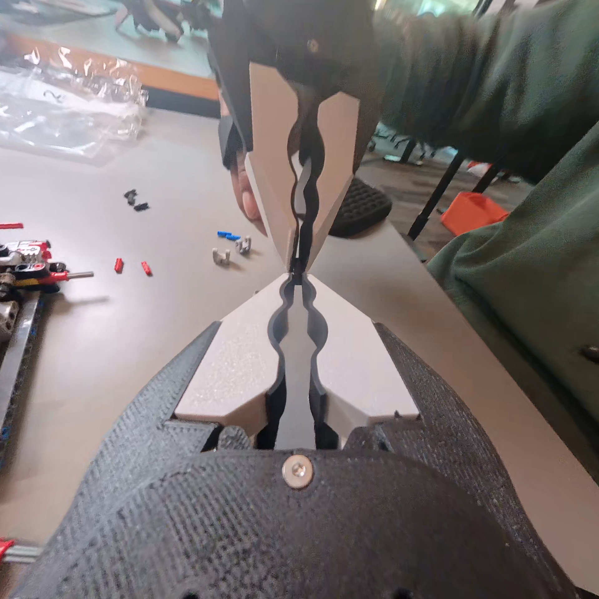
Looking at the table @ <136, 340> and the spot at <238, 262>, the one further back is the spot at <238, 262>.
Looking at the spot at <197, 221> and the spot at <387, 436>, the one further back is the spot at <197, 221>.
Looking at the spot at <426, 379> and the spot at <236, 288>, the one further back is the spot at <236, 288>.
Looking at the spot at <310, 362> and the spot at <181, 514>, the one further back is the spot at <310, 362>.
Measured point to point, the spot at <236, 288> and the table @ <136, 340> are 90 millimetres apart.
The segment joining the spot at <310, 362> and the spot at <197, 221> has a length of 211 millimetres.
